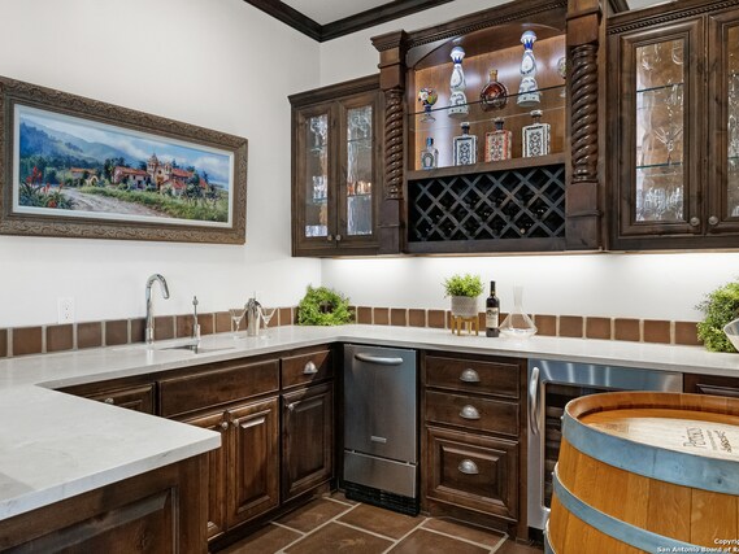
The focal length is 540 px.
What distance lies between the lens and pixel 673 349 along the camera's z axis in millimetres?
2603

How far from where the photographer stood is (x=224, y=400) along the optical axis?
2409 millimetres

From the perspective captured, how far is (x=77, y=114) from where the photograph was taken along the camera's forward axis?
2437 mm

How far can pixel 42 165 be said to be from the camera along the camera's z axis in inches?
90.9

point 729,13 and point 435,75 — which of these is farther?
point 435,75

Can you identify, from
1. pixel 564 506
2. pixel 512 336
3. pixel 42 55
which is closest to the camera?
pixel 564 506

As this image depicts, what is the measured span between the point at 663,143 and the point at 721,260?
0.65m

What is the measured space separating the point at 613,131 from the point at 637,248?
1.86ft

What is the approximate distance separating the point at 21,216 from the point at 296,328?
1.68 m

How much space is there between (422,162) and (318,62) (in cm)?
141

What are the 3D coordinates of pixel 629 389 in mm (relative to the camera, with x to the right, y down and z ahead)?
(1058, 461, 2238)

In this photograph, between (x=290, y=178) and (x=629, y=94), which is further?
(x=290, y=178)

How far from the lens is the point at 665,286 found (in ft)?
9.15

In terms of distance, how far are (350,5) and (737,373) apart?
10.2 feet

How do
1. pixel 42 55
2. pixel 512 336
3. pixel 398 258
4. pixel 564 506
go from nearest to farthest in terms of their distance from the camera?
pixel 564 506
pixel 42 55
pixel 512 336
pixel 398 258

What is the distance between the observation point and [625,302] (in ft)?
9.48

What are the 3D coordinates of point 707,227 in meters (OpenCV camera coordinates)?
(1.48, -0.22, 2.41)

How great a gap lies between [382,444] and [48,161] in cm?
211

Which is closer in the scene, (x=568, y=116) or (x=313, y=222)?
(x=568, y=116)

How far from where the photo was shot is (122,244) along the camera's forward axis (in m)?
2.68

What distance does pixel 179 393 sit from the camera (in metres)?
2.22

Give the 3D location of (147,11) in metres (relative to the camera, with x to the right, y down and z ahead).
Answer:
(-1.16, -1.38, 2.78)

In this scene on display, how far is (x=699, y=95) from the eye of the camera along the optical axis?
2.44 m
